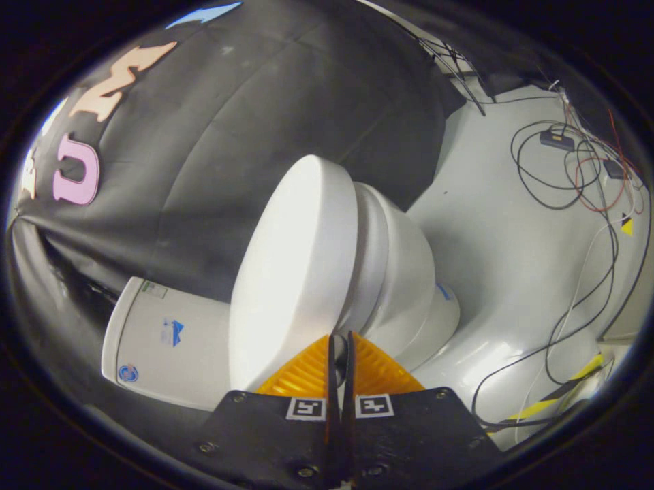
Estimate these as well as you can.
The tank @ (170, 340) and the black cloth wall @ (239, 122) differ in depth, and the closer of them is the tank.
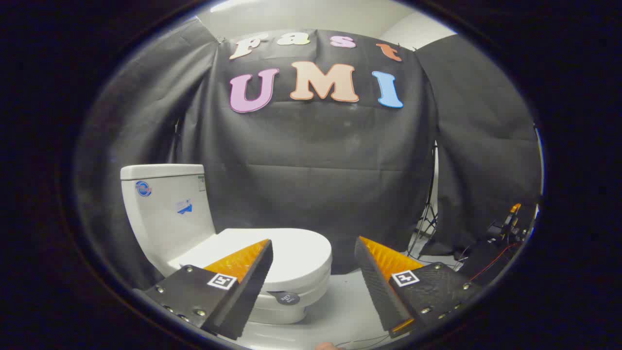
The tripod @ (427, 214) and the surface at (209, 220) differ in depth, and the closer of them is the surface at (209, 220).
